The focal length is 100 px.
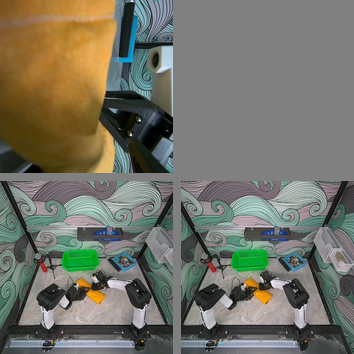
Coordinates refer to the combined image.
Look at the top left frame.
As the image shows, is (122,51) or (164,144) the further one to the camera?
(122,51)

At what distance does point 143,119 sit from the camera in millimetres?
115

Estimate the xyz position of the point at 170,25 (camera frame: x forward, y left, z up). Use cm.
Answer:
(48.1, -45.7, 31.0)

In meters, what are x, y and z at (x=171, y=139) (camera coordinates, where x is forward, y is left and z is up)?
(0.100, -0.097, -0.057)

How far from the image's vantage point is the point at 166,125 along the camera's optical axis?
10.6 cm

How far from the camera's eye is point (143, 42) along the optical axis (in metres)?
0.650

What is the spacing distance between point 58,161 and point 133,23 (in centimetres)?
50.4

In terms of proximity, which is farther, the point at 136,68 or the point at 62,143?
the point at 136,68

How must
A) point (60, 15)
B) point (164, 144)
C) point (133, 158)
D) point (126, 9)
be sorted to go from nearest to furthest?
point (60, 15), point (133, 158), point (164, 144), point (126, 9)

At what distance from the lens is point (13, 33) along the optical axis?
0.046 m

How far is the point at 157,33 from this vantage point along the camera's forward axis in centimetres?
55.2

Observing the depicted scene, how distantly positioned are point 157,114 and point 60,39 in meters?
0.129

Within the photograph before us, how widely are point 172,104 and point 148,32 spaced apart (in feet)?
2.057

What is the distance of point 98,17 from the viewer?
2.17 inches

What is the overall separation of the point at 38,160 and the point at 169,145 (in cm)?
13.3

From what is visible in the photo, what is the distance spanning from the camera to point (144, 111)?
11.3cm

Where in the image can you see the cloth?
(34, 75)

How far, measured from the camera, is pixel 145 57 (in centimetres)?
66.6
